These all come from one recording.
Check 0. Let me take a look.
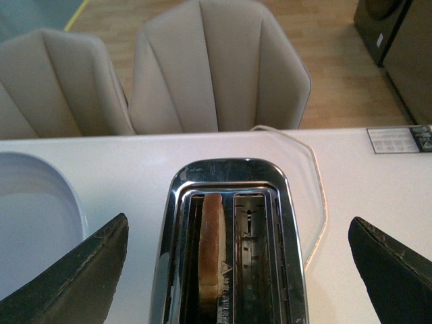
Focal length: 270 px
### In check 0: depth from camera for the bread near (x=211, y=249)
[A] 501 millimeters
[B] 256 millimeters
B

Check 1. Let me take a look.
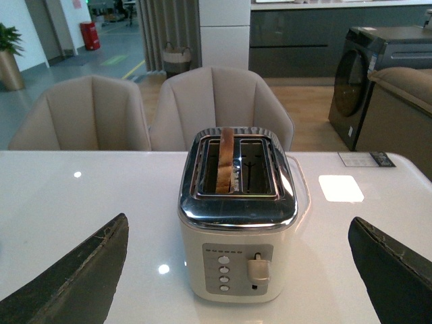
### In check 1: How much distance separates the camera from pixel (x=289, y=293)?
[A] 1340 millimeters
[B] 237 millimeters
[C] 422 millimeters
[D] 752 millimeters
C

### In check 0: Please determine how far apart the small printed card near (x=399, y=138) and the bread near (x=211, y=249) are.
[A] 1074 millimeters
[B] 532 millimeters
B

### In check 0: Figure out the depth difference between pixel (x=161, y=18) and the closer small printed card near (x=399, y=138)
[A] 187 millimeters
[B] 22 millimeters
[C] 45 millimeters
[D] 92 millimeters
D

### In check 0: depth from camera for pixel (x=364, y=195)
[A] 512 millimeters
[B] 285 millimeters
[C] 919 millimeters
A

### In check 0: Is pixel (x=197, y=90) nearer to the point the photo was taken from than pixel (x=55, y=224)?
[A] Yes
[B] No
B

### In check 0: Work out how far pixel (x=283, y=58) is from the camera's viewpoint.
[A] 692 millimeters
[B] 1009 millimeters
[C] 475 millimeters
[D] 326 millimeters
A

